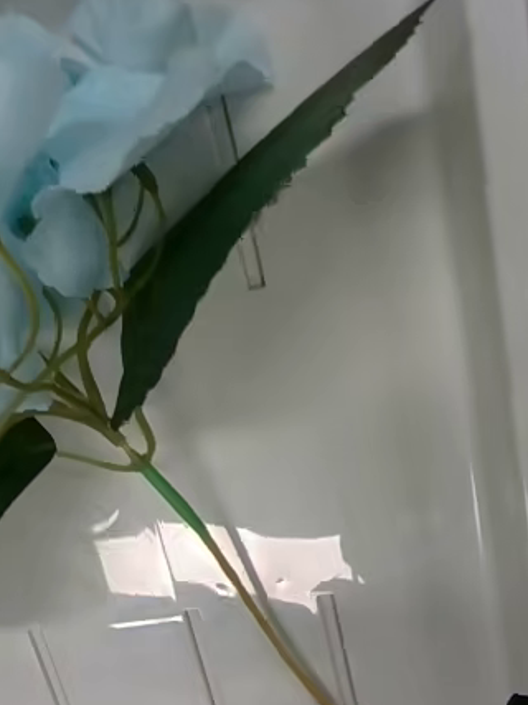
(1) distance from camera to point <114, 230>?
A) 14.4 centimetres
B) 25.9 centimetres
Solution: A)
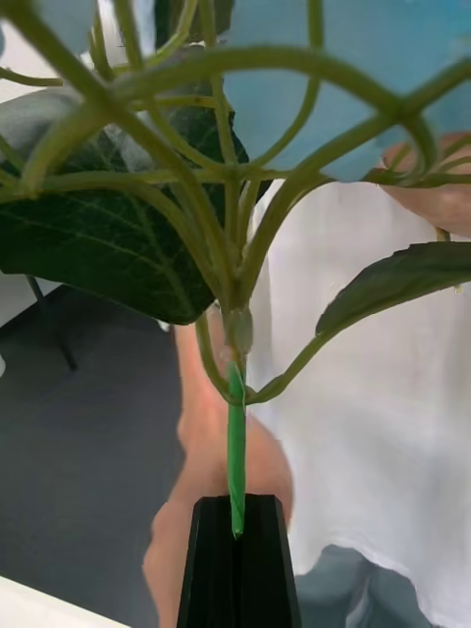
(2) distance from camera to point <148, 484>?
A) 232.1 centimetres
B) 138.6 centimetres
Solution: B)
